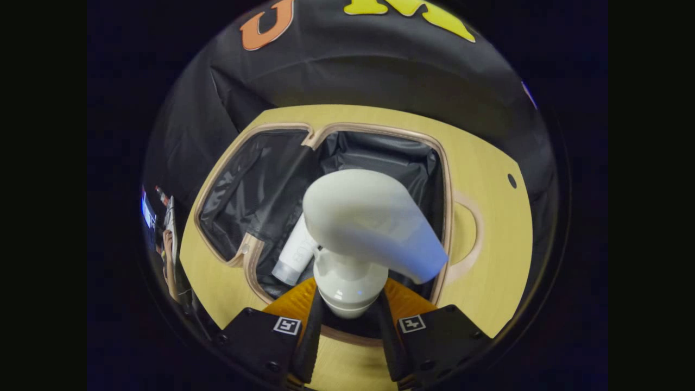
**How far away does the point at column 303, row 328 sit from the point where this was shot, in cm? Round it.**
7 centimetres.

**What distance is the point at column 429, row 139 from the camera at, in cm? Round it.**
27 centimetres.

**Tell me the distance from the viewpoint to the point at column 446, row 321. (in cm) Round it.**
6 centimetres.

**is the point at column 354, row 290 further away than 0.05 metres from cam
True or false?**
True.

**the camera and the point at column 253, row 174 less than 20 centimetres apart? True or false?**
False.

